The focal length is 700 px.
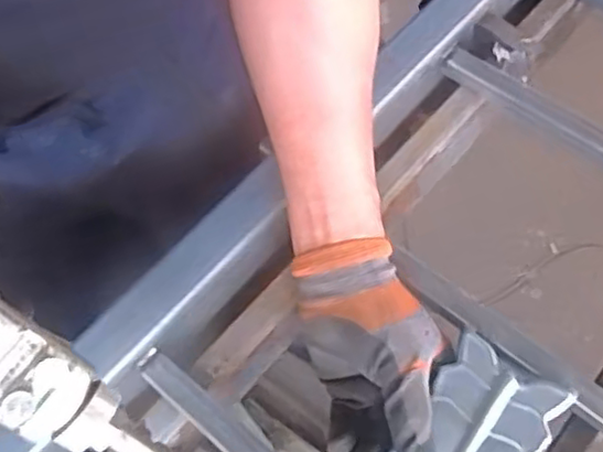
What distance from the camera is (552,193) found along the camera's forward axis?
1523 millimetres

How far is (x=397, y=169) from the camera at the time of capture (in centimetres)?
57.4

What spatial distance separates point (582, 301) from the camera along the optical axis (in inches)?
54.72

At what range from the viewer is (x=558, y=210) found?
1501 mm

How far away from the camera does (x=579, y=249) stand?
1442 mm

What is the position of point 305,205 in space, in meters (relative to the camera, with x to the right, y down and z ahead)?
(0.006, -0.013, 0.451)

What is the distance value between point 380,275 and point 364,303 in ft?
0.074

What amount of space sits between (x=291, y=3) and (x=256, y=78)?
2.18 inches

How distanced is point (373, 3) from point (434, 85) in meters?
0.188

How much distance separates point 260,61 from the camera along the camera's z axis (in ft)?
1.462

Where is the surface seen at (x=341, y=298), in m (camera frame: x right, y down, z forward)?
(0.028, 0.046, 0.439)

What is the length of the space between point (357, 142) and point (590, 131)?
0.701 ft

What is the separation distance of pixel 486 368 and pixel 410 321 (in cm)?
5.9

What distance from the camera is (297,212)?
0.459m

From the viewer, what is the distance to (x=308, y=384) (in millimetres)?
575

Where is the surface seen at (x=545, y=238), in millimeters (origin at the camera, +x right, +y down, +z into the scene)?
(538, 28, 1466)

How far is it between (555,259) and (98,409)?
1.328m

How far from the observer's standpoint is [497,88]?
56.9 centimetres
